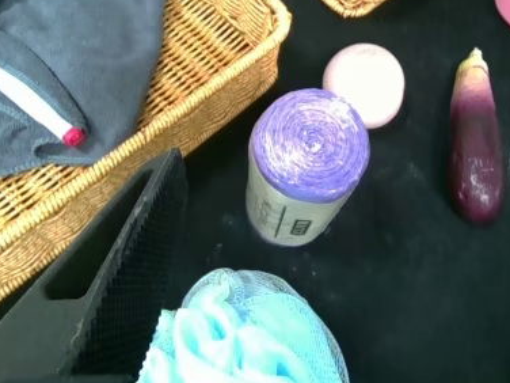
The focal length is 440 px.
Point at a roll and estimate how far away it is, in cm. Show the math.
Location: (309, 151)
Opposite edges: (252, 133), (347, 199)
Apparent size = √((347 - 252)² + (199 - 133)²) = 116 px
Actual size ≈ 6.0 cm
Distance = focal length · actual size / apparent size = 440 · 6.0 / 116 = 22.8 cm
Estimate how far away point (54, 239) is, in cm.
26.9
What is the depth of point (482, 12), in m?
0.445
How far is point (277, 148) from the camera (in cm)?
22.4
